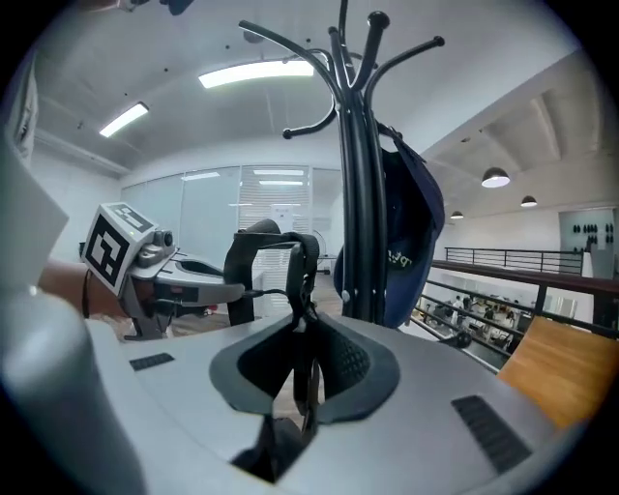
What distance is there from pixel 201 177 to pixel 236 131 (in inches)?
38.72

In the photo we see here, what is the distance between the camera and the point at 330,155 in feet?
7.04

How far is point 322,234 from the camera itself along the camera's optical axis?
269.6 centimetres

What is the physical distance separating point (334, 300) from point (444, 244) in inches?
205.32

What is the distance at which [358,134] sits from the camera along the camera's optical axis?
0.15 meters

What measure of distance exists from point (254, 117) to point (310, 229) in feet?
6.96

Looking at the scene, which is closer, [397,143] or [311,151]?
[397,143]

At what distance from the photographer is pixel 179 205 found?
194.8 centimetres

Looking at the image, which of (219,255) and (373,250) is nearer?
(373,250)

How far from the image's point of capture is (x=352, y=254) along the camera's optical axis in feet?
0.55

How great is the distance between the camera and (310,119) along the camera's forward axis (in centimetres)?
187.7

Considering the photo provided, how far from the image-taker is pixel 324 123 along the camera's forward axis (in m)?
0.20

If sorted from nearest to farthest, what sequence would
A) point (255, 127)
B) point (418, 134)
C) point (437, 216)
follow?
point (437, 216)
point (418, 134)
point (255, 127)

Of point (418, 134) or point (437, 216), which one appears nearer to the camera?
point (437, 216)

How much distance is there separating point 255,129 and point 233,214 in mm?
1498

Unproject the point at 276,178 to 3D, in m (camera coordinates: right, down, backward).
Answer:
(-0.525, -1.015, -2.091)

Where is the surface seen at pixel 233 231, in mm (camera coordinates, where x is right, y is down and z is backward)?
(-1155, -199, -2046)

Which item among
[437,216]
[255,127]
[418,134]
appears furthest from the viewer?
[255,127]

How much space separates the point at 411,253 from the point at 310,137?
261.2 centimetres

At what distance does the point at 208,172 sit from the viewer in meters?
1.99

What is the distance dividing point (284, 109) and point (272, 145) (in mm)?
592

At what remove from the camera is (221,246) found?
79.98 inches

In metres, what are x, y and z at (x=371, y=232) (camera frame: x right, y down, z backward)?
(0.069, -0.014, -0.157)
